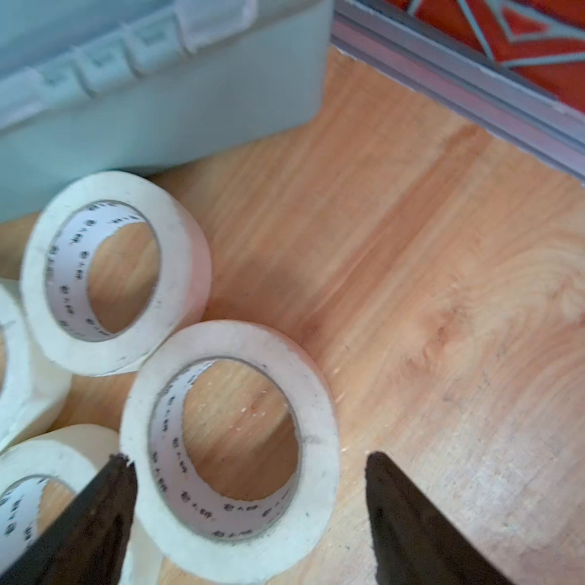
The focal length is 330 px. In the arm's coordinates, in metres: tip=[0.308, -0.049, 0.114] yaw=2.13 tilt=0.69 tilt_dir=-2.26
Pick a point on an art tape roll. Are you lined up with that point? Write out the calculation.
Art tape roll: at (233, 541)
Going straight down, the gripper lands at: (293, 410)
Offset right in the picture ≈ -0.026 m
Offset up in the picture ≈ -0.052 m
Picture right, in the arm's axes = (cos(yaw), sin(yaw)) = (cos(2.13), sin(2.13)) = (-0.531, 0.848)
Picture up, in the arm's axes = (-sin(yaw), cos(yaw)) = (-0.848, -0.531)
Move = offset right × picture right + offset up × picture up = -0.026 × (-0.531, 0.848) + (-0.052) × (-0.848, -0.531) = (0.058, 0.006) m
Goal = tip + move = (0.308, -0.049) + (0.058, 0.006) = (0.366, -0.043) m
Length of the move = √(0.058² + 0.006²) = 0.058 m
Lined up (within 0.02 m)? 0.058 ≥ 0.02, so no
